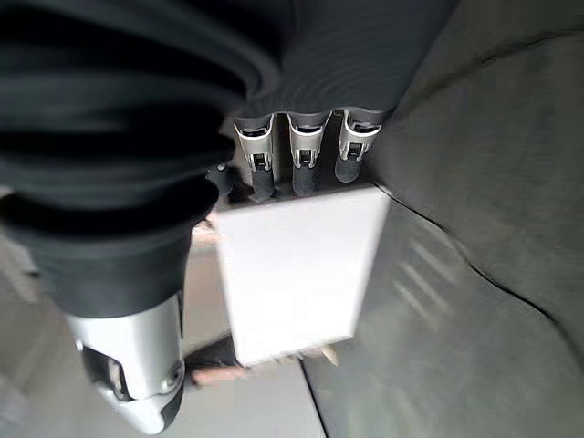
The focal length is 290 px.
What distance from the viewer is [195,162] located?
62mm

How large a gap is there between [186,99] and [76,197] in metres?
0.027

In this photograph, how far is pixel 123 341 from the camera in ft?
0.292

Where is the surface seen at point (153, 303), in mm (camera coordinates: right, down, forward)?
(-35, 20, 82)

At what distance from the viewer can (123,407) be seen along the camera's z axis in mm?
127

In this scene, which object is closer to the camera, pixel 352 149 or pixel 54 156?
pixel 54 156

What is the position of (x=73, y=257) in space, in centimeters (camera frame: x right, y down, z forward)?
(-4.2, 0.5, 5.9)

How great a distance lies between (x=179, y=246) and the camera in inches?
2.96

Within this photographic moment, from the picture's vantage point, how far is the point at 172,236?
6.9 cm

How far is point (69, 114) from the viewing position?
43mm

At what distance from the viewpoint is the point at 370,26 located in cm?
6.4

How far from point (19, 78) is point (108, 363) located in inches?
4.39

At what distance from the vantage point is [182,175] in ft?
0.198

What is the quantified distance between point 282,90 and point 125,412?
15.0cm

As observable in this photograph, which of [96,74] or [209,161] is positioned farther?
[209,161]

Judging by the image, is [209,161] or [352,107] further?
[352,107]

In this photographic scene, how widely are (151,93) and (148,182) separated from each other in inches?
0.61

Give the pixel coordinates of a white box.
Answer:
(293, 274)
